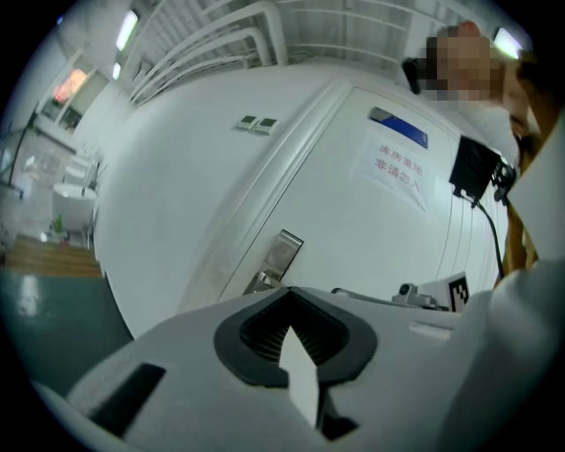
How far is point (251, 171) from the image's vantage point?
45.1cm

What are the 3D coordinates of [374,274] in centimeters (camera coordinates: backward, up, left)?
(-32.9, -14.0, -25.9)

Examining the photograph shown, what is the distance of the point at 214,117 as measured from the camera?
1.968 feet

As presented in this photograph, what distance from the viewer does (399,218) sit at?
346mm

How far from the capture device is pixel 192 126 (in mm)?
627

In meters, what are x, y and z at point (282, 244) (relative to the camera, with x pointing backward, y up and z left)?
(-0.379, -0.053, 0.005)

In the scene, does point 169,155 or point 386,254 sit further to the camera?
point 169,155

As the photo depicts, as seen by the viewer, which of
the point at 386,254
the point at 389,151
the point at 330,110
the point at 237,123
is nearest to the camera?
the point at 386,254

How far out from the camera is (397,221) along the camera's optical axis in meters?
0.346

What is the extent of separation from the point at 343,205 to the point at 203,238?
1.575 feet

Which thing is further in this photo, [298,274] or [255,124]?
[255,124]

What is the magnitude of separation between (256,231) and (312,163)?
295mm

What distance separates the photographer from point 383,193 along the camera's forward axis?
0.370 meters

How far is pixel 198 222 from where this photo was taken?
17.73 inches

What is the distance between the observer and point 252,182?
1.429ft

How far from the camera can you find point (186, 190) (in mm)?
504

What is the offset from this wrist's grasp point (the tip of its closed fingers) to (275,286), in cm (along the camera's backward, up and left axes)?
(-24.7, -11.9, 3.3)

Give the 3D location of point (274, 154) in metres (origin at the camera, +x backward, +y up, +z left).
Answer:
(-0.436, 0.252, 0.034)

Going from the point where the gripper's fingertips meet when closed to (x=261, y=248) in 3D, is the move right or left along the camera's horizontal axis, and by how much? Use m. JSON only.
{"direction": "left", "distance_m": 0.076}

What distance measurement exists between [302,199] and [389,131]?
50.4 cm

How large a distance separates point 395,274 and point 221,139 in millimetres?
869

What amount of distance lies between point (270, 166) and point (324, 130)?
0.276 meters

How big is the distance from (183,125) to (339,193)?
1094 mm

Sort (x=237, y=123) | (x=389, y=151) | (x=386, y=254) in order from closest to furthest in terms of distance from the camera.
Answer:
(x=386, y=254) < (x=389, y=151) < (x=237, y=123)

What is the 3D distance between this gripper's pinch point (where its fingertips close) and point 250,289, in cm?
30.5

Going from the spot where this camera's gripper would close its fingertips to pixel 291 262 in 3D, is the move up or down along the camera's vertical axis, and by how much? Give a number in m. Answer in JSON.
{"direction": "down", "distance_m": 0.052}

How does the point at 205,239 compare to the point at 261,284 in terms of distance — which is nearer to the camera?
the point at 261,284
